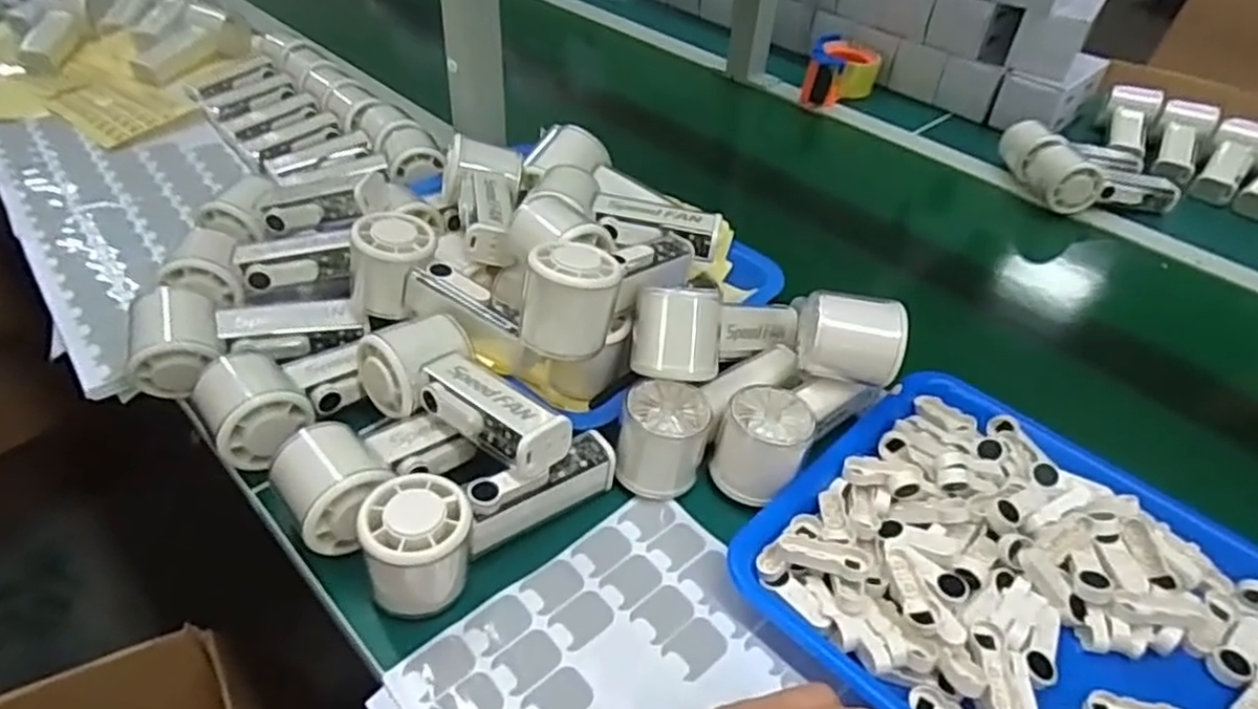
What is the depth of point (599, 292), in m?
0.463
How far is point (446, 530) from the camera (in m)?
0.403
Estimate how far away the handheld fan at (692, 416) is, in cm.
50.1
